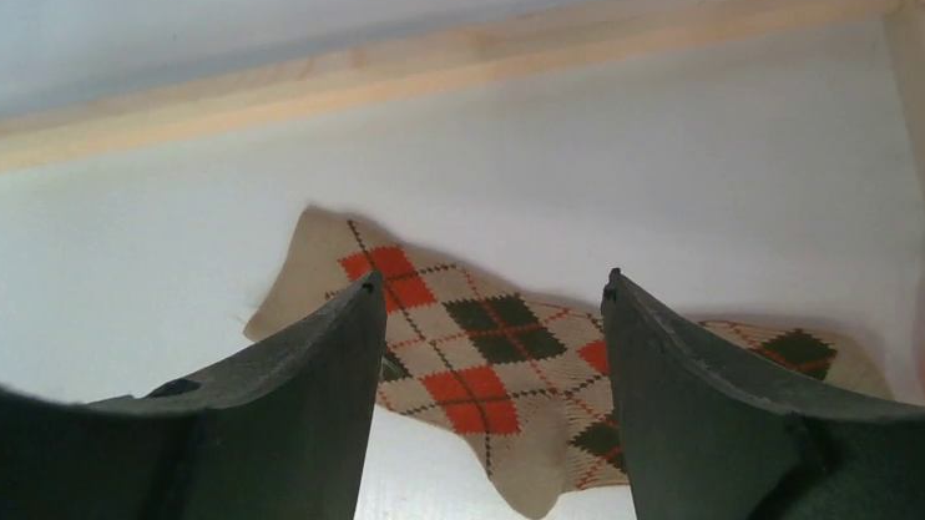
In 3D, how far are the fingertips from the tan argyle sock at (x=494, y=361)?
11.5 centimeters
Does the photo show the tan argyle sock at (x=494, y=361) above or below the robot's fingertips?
below
